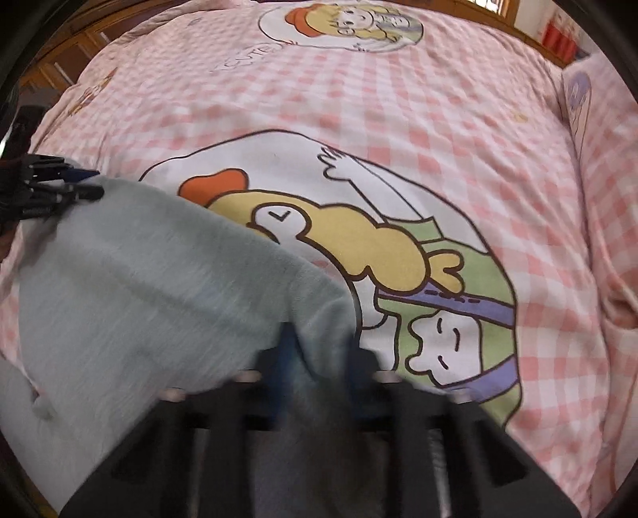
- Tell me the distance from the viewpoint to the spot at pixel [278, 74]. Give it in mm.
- 236mm.
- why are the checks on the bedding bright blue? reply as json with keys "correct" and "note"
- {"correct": false, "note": "the checks are pink and white, not bright blue"}
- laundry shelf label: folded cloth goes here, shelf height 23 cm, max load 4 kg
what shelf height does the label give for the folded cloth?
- the label gives a shelf height of 23 cm.
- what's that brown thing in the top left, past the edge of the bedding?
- carved wooden panelling
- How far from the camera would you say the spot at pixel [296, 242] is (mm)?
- 131mm.
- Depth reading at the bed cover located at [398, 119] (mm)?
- 183mm.
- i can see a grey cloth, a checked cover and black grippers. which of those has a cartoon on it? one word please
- cover
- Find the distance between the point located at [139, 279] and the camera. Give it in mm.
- 117mm.
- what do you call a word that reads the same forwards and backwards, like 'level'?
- it's called a palindrome.
